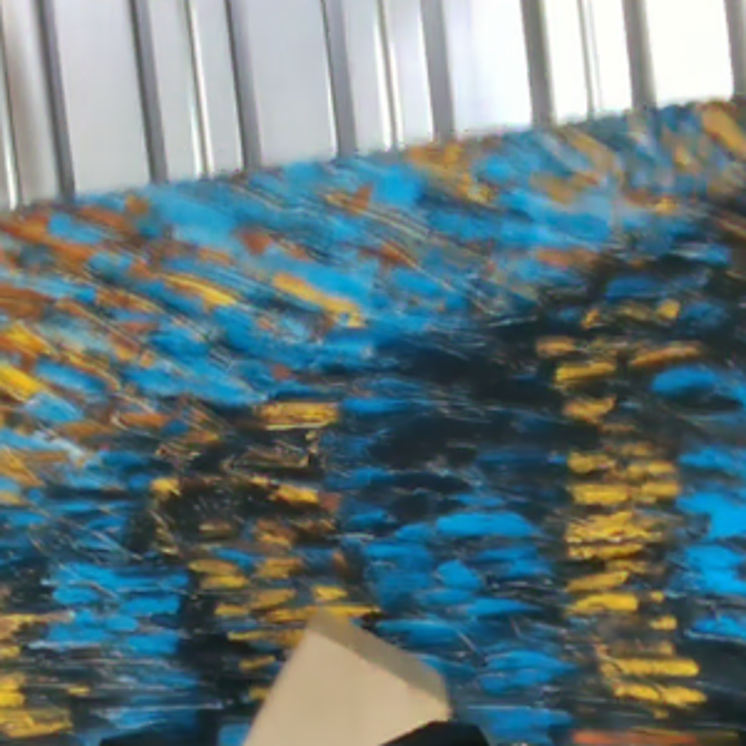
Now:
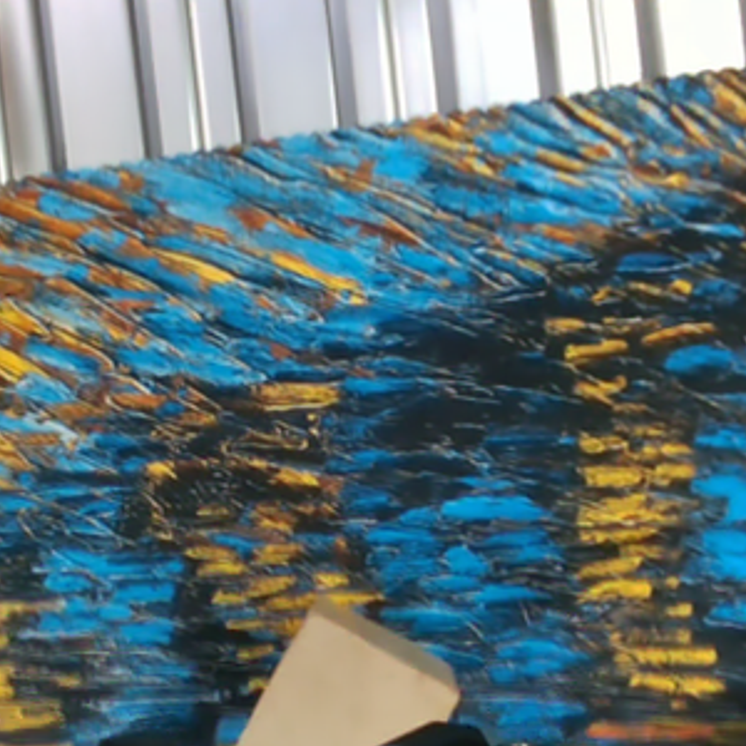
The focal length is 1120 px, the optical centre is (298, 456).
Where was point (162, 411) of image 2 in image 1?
[167, 430]
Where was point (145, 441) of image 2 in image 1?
[150, 459]
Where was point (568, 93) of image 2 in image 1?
[560, 121]
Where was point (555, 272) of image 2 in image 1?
[546, 296]
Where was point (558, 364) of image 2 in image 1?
[548, 386]
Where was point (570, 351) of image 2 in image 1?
[560, 374]
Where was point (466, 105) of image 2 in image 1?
[461, 133]
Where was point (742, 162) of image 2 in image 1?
[728, 191]
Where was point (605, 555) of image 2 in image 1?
[592, 570]
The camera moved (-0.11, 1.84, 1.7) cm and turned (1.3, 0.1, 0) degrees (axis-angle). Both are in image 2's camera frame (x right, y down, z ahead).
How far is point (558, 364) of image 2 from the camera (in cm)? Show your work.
Match in image 1: (548, 386)
Lens distortion: small
Without the rotation = (548, 386) rotated by (-1.3, -0.1, 0) degrees = (546, 412)
Disparity in y = 412 - 364 = 48 px
Pixels from centre = 412 - 456 = -44 px
Depth = (focal length * move down - pixels from centre * move ahead) / disparity = (1120 * 1.84 - (-44) * 1.7) / 48 = (2060.8 - (-74.8)) / 48 = 2135.6 / 48 = 44.5 cm
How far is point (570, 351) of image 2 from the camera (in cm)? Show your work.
Match in image 1: (560, 374)
Lens distortion: small
Without the rotation = (560, 374) rotated by (-1.3, -0.1, 0) degrees = (558, 400)
Disparity in y = 400 - 351 = 49 px
Pixels from centre = 400 - 456 = -56 px
Depth = (focal length * move down - pixels from centre * move ahead) / disparity = (1120 * 1.84 - (-56) * 1.7) / 49 = (2060.8 - (-95.2)) / 49 = 2156 / 49 = 44.0 cm
